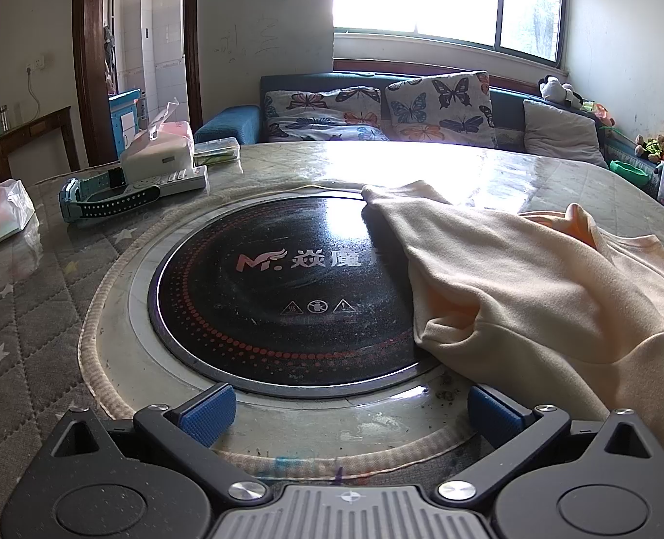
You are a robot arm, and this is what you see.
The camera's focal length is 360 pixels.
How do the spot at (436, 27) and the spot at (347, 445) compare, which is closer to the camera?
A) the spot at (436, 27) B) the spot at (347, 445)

B) the spot at (347, 445)

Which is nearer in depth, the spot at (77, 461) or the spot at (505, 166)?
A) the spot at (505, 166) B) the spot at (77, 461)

B) the spot at (77, 461)

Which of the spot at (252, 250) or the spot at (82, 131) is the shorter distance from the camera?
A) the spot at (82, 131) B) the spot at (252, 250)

B) the spot at (252, 250)

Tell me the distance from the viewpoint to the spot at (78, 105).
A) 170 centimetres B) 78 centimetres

A) 170 centimetres

